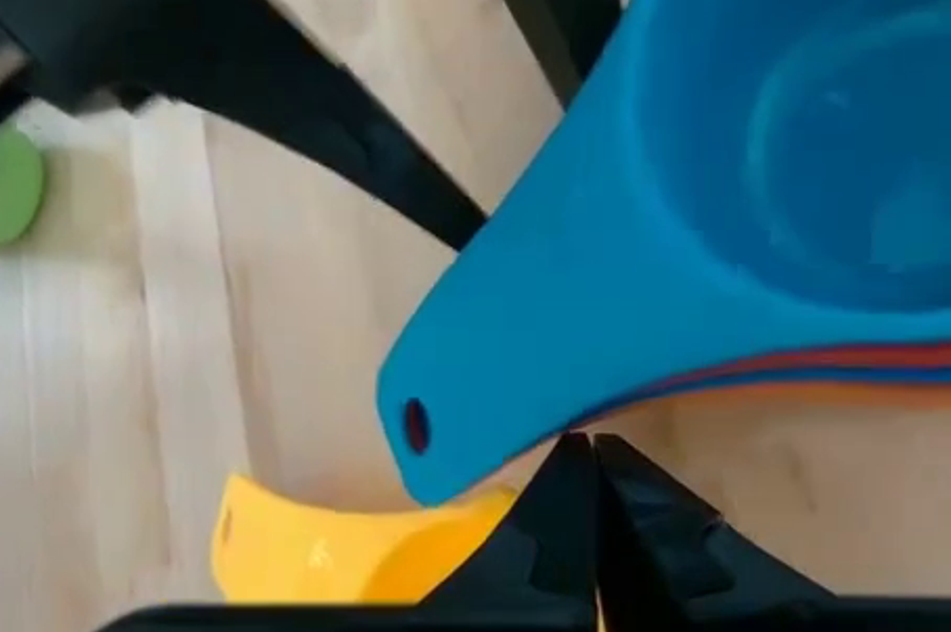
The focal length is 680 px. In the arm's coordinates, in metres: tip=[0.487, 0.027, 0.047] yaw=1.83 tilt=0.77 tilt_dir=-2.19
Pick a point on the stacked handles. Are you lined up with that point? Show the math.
Stacked handles: pixel (495, 411)
Going straight down, the gripper lands at: (692, 465)
Gap right in the picture ≈ -0.013 m
Gap up in the picture ≈ 0.007 m
Picture right, in the arm's axes = (cos(yaw), sin(yaw)) = (cos(1.83), sin(1.83)) = (-0.256, 0.967)
Picture up, in the arm's axes = (-sin(yaw), cos(yaw)) = (-0.967, -0.256)
Move = gap right × picture right + gap up × picture up = -0.013 × (-0.256, 0.967) + 0.007 × (-0.967, -0.256) = (-0.003, -0.014) m
Goal = tip + move = (0.487, 0.027) + (-0.003, -0.014) = (0.484, 0.013) m
Distance to move = √((-0.003)² + (-0.014)²) = 0.014 m
Lined up (within 0.02 m)? 0.014 < 0.02, so yes
